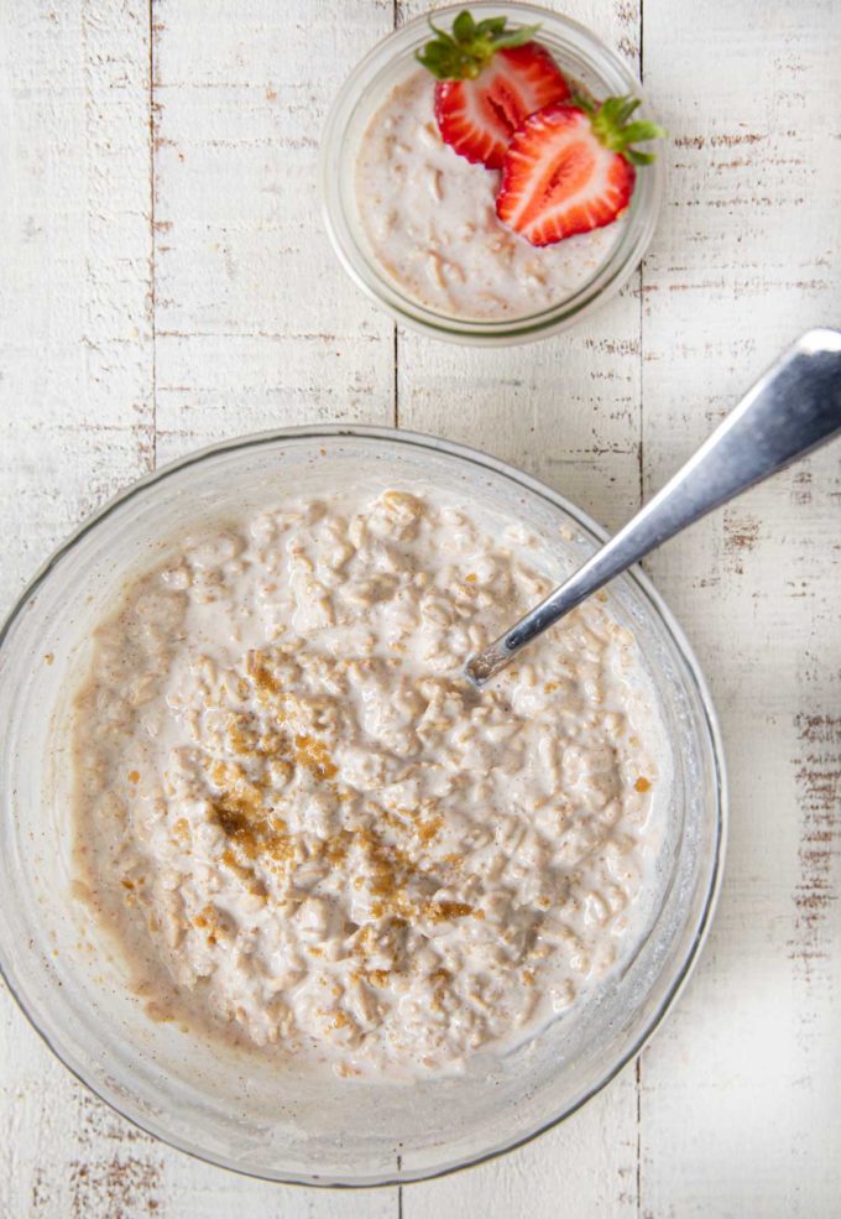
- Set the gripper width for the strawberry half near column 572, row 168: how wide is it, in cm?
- 3.5 cm
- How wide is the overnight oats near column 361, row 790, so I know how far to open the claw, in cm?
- 16.7 cm
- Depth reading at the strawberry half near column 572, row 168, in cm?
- 46.7 cm
